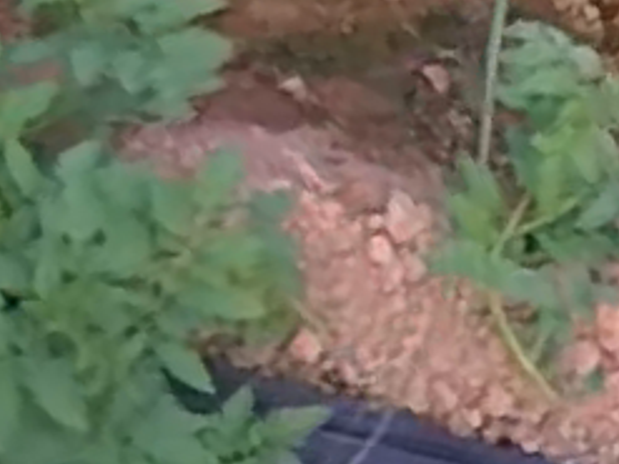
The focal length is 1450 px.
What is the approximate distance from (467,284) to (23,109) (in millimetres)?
523

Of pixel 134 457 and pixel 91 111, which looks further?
pixel 91 111

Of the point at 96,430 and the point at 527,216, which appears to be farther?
the point at 527,216

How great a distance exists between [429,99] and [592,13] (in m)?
0.32

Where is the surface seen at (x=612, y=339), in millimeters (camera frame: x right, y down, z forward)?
(344, 123, 1630)

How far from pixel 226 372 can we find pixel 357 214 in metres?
0.23

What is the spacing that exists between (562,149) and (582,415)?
30.2 centimetres

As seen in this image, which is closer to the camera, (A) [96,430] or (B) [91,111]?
(A) [96,430]

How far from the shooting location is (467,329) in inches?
64.79

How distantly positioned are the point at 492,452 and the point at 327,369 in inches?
8.18

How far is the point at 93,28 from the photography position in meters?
1.71

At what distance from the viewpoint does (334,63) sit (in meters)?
2.21

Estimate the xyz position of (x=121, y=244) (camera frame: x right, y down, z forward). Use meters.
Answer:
(-0.187, 0.012, 1.479)

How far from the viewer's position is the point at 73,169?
4.930ft

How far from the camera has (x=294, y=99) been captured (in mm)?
2080

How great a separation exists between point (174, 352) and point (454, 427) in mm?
343

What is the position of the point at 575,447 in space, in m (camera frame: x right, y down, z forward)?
(0.294, 0.239, 1.596)

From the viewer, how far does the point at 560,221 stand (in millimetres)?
1709

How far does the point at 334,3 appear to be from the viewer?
2249 mm

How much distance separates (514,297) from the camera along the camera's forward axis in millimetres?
1625

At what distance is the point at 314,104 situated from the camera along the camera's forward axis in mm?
2087
